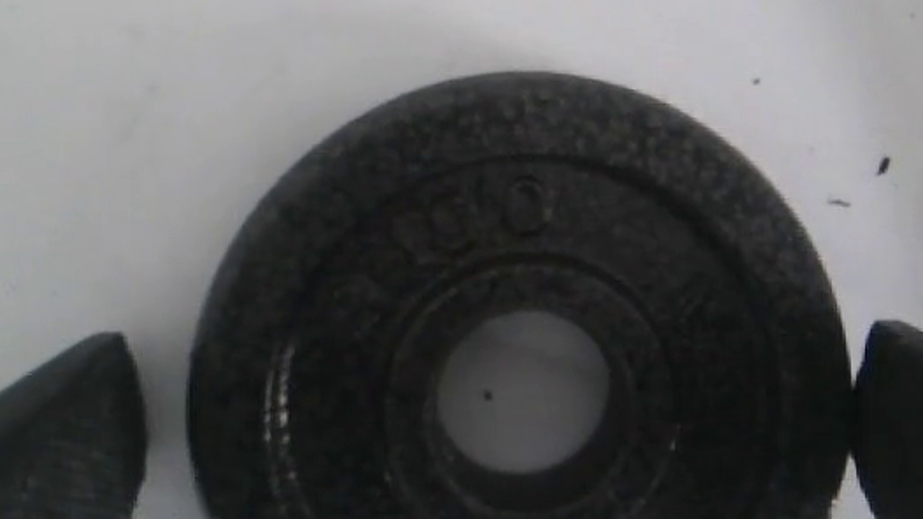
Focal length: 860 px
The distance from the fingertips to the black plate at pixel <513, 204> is 1.1 in.
